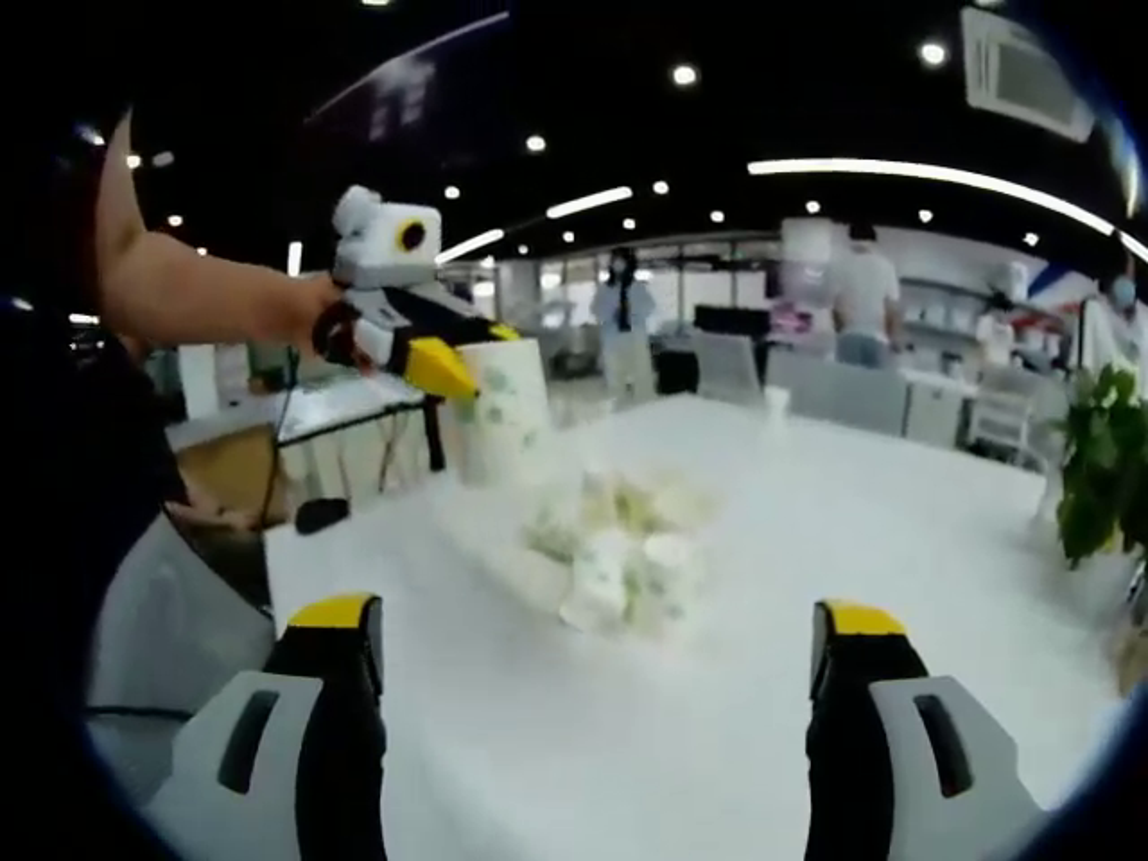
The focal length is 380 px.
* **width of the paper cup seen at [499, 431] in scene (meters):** 0.06
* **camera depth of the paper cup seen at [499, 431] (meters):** 0.21
